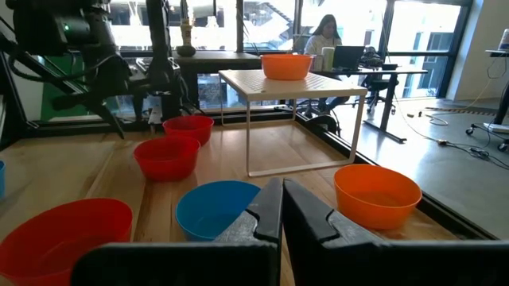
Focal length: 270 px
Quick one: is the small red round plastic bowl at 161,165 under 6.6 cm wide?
no
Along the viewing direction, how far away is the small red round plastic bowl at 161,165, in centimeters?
44.0 cm
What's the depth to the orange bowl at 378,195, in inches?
16.4 in
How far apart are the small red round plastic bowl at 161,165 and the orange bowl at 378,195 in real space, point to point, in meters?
0.356 m
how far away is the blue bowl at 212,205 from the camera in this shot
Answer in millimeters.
373 mm
